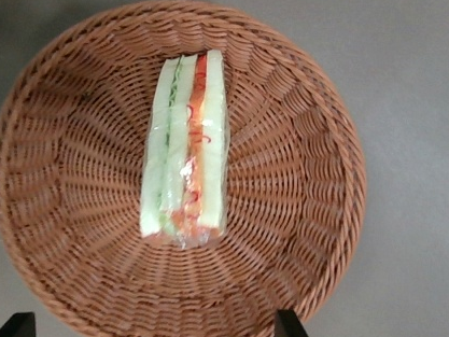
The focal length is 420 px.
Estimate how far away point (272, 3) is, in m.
0.337
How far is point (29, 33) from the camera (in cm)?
35.6
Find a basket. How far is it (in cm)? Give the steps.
Position in the image: (71, 156)
Endpoints: (25, 281), (329, 81)
Size in the image = √((329 − 25)² + (281 − 81)²) = 364 px
Actual size ≈ 28.6 cm
Distance = focal length × actual size / size in the image = 420 × 28.6 / 364 = 33.0 cm
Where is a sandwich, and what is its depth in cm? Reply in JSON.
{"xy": [184, 148], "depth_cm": 25.5}
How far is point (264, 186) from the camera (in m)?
0.349
